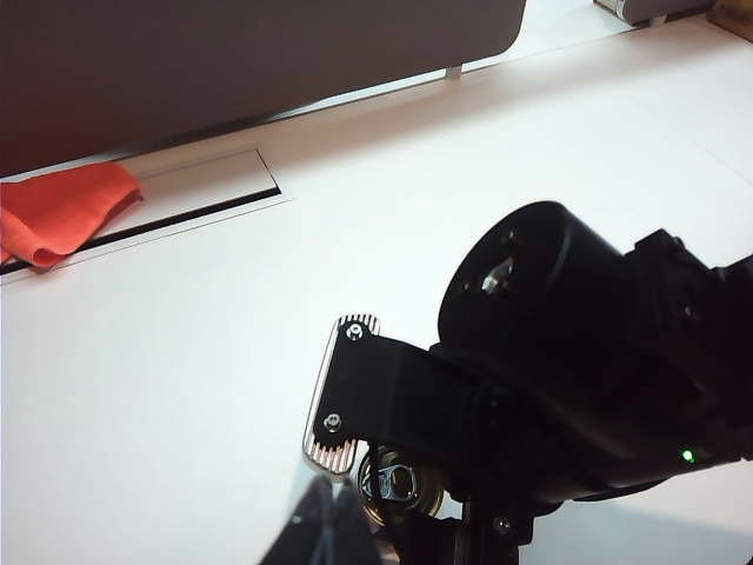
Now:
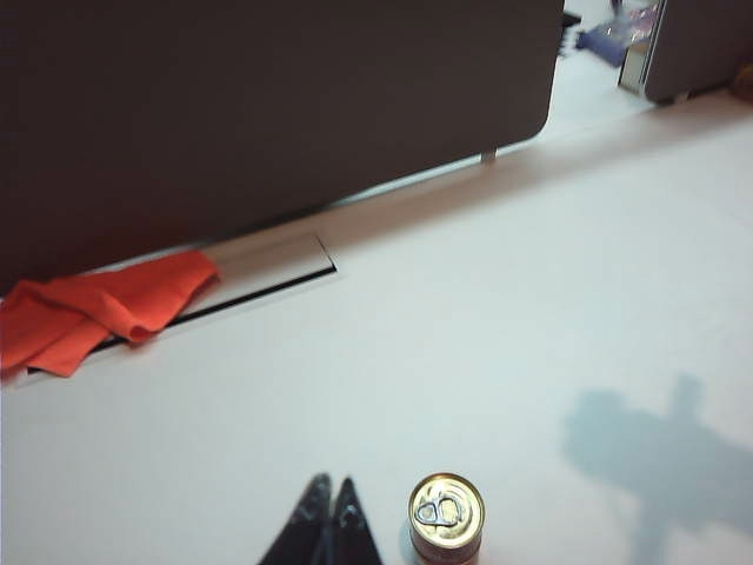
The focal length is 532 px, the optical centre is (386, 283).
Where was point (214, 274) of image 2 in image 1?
[136, 191]
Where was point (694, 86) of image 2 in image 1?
[673, 10]
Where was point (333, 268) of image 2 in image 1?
[277, 190]
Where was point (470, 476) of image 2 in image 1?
hidden
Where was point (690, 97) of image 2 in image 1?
[667, 20]
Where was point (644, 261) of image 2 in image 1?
[614, 196]
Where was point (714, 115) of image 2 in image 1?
[691, 42]
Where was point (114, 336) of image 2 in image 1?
[16, 259]
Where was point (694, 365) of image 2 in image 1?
hidden
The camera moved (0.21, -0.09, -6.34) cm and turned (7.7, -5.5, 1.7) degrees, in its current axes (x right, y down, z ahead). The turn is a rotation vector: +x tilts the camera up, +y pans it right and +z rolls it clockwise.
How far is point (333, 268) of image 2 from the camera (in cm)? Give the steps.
In image 1: (277, 190)
Lens distortion: small
Corrected for the turn = (277, 190) rotated by (-7.7, 5.5, -1.7) degrees = (329, 266)
Parallax in x = 329 - 333 = -4 px, too small to triangulate
Depth: about 70.3 cm
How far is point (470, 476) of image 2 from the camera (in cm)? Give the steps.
In image 1: hidden, so can't triangulate
Depth: about 47.8 cm
